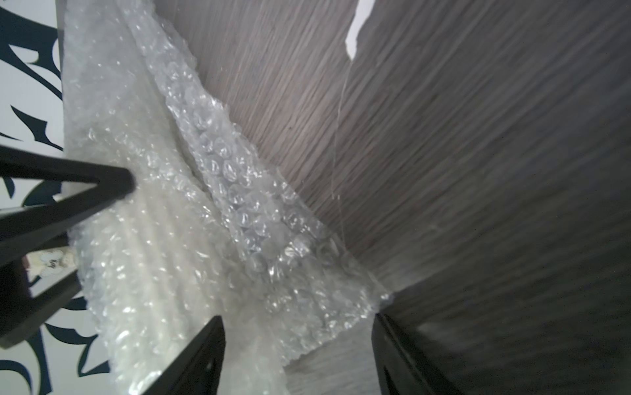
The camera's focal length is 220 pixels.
As seen in the photo, which lies farther from the camera: the point at <540, 296> or the point at <323, 40>?

The point at <323, 40> sits farther back.

which one closer to camera, the point at <441, 332> or the point at <509, 125>?

I'd say the point at <509, 125>.

Which of these is closer to the viewer: the point at <250, 57> or the point at <328, 103>?

I'd say the point at <328, 103>.

what is distance between the point at <228, 37> and the point at <540, 296>

164 millimetres or so.

In this picture, how far from the camera is the point at <228, 37>?

The depth is 120 millimetres.

Estimate how far the point at <328, 103> lies from the point at <323, 40> in the physical scene.

Around 23 millimetres.

